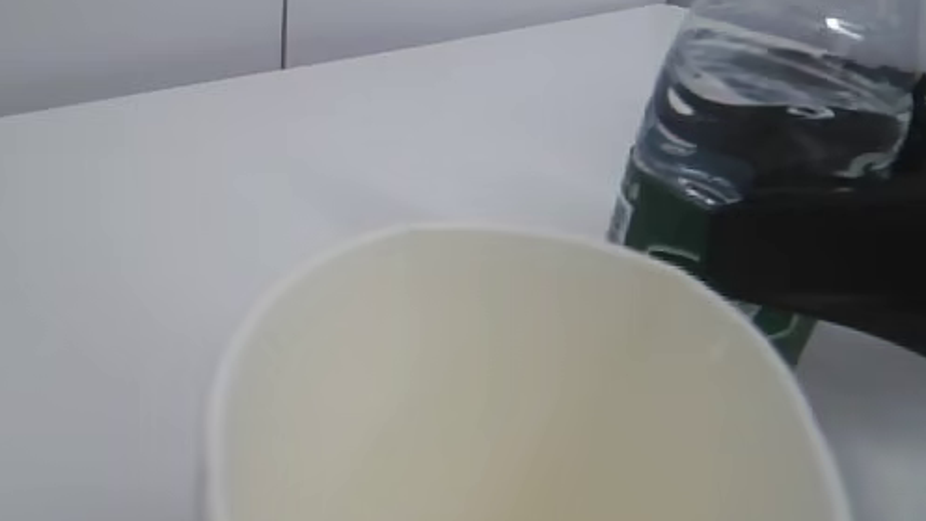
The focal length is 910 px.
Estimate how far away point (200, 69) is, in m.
0.446
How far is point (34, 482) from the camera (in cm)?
21.9
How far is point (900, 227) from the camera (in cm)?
19.7
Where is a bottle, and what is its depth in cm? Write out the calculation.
Pixel: (790, 75)
Edge pixels: (673, 47), (905, 134)
Apparent span = sqrt((905 - 673)^2 + (134 - 47)^2) = 248 px
Actual span ≈ 5.7 cm
Distance from the camera = focal length * actual span / apparent span = 910 * 5.7 / 248 = 20.9 cm
